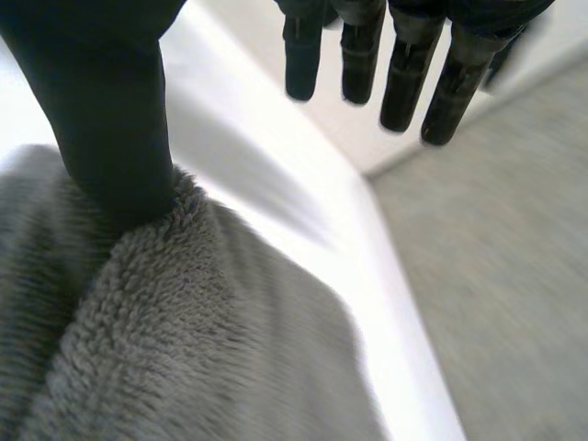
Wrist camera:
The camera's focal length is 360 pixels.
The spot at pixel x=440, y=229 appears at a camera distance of 0.741 m.
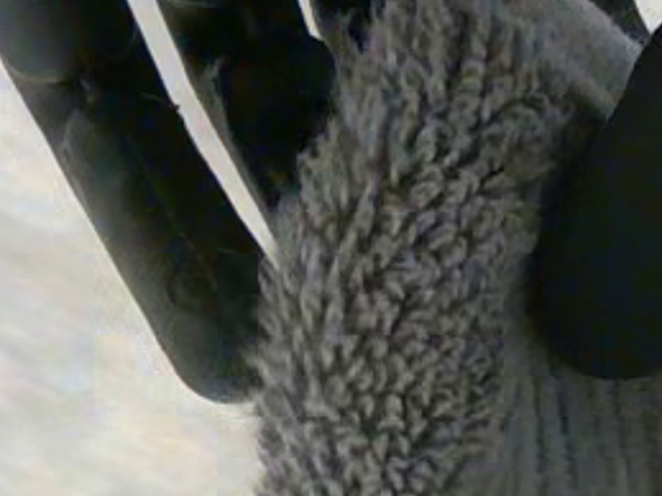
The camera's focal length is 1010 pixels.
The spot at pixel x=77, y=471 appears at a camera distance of 0.665 m.
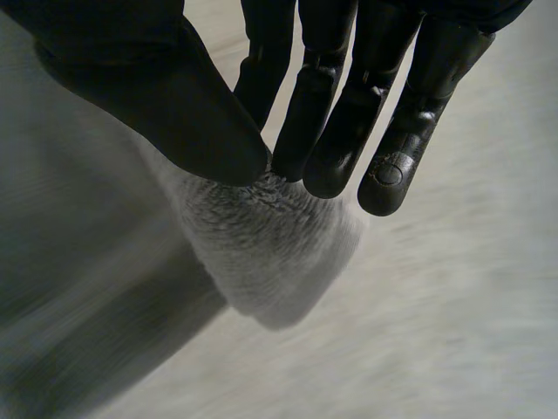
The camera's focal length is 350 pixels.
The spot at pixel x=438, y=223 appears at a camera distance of 0.689 m.
